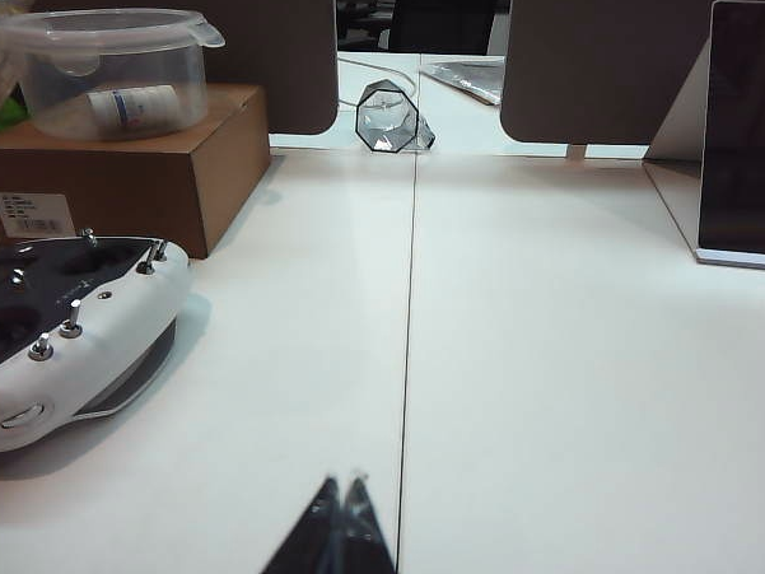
Query: Looking at this frame, how far are the fingertips from the cardboard box at (136, 167)?
Result: 41.1 centimetres
Query: Do you need to move left to be aligned with the white controller at (66, 332)? Write 1 for yes and 0 for no.
Result: 1
Query: how far ahead of the gripper tips is the white controller at (66, 332) along its axis
Result: 17.3 centimetres
